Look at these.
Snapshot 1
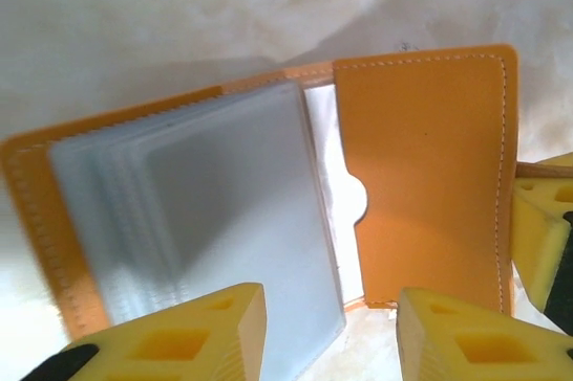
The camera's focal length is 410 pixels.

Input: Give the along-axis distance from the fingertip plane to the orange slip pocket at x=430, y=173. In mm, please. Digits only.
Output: 55
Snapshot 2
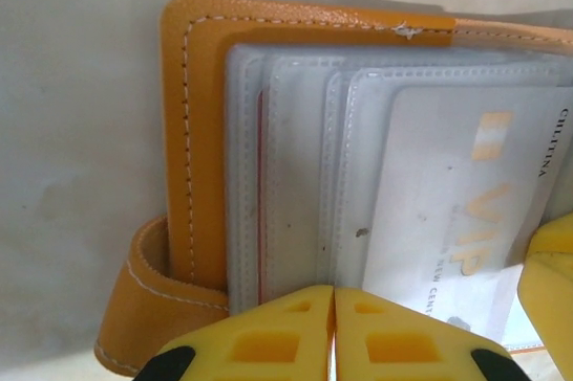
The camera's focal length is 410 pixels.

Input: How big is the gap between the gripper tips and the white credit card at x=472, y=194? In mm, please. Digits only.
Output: 40
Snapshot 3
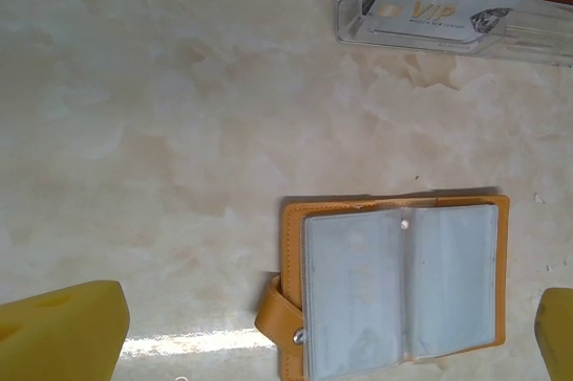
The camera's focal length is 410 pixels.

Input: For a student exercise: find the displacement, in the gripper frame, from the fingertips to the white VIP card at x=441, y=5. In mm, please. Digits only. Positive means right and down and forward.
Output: [+60, -47, +173]
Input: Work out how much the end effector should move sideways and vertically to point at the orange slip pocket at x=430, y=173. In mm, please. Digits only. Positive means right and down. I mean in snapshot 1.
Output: [+33, -5]
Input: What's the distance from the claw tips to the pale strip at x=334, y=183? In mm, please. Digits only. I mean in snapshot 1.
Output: 70
